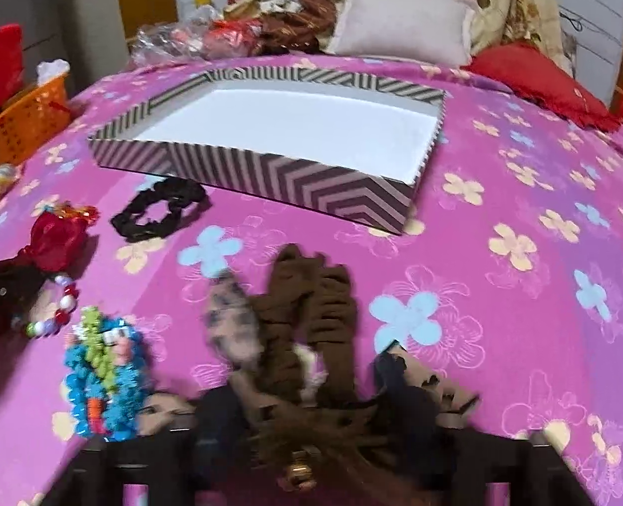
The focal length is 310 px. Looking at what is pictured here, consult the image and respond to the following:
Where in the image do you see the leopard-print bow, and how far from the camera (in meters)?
[232, 320], 0.117 meters

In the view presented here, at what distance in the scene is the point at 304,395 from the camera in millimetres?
113

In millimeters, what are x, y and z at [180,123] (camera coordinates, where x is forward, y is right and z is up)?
(327, -157, 160)

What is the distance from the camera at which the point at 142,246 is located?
18.3 cm

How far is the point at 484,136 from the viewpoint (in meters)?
0.30

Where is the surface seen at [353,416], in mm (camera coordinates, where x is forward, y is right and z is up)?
(96, 15, -57)

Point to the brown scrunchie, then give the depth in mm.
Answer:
(312, 305), 138 mm

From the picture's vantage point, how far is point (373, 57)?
72.4 centimetres

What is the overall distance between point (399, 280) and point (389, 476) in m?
0.10

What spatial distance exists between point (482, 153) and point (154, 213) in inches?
11.83

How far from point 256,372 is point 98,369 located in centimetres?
8.0

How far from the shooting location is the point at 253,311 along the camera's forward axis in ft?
0.41

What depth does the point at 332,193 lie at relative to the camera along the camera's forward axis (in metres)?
0.18

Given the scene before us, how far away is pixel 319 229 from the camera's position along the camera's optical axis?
18.6 cm

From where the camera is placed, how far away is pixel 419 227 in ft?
0.61

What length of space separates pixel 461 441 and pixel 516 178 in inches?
10.27

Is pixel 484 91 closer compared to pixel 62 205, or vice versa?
pixel 62 205

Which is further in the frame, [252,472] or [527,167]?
[527,167]

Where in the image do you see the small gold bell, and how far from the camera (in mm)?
[300, 473], 86 mm
